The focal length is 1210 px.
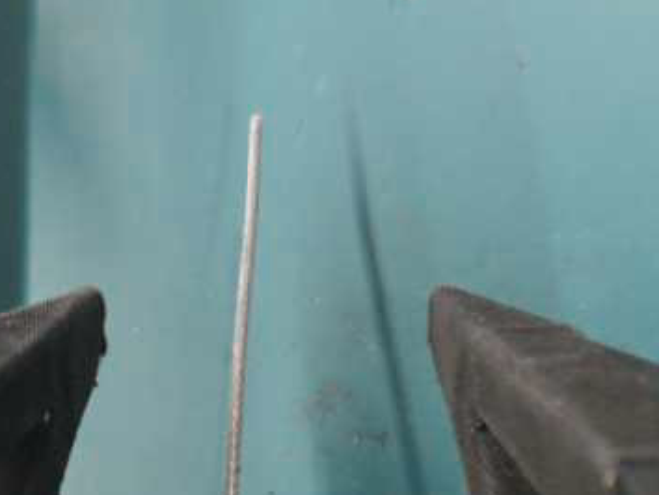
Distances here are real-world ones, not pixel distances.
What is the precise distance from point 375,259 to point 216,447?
0.141ft

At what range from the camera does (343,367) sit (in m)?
0.208

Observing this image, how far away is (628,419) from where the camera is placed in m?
0.093

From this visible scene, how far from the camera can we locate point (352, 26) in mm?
230

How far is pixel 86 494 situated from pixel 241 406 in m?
0.030

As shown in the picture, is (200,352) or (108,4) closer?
(200,352)

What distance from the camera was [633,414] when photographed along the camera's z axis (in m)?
0.094

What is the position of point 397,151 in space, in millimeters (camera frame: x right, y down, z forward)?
(12, -17, 221)

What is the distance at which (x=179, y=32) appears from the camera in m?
0.232

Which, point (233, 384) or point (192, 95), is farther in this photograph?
point (192, 95)

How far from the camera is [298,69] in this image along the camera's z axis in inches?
8.96

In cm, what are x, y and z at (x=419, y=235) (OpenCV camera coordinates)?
(1.6, -0.2, 21.5)

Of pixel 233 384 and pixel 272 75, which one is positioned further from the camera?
pixel 272 75

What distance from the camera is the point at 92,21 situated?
23.5cm

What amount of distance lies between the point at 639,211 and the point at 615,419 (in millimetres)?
126

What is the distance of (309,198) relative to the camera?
0.219 metres

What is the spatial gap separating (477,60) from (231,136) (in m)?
0.047

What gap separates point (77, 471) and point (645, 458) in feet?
0.453

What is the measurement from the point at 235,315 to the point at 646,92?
0.084 meters

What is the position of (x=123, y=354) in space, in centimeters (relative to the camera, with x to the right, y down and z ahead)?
(-3.6, 1.9, 21.2)

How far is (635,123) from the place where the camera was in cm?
21.9
